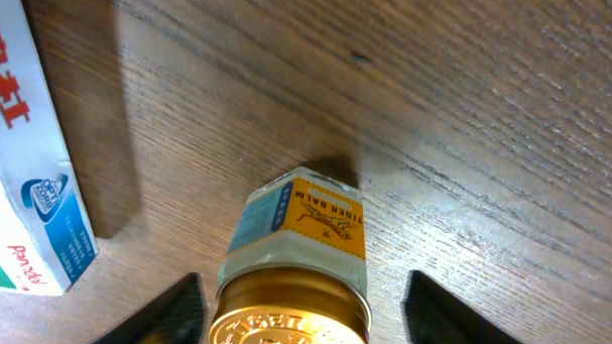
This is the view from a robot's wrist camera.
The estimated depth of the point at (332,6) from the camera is 8.1 cm.
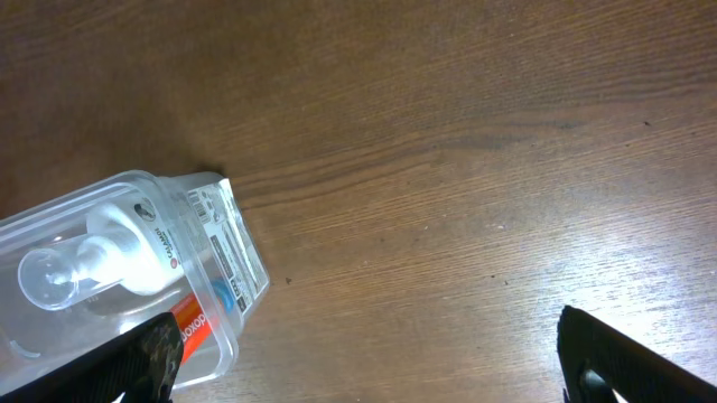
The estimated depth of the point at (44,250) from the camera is 16.3 cm.
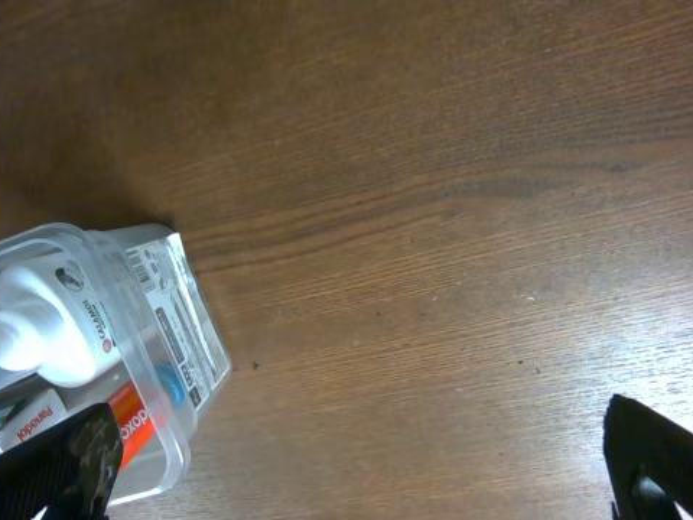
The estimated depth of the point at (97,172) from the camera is 29.1 cm.
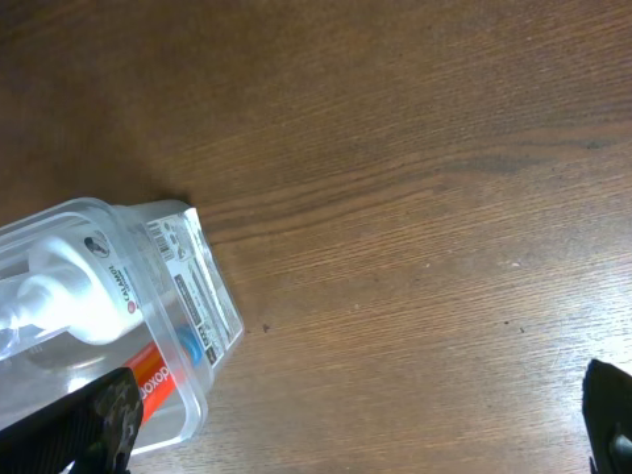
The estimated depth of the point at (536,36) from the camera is 23.8 cm.
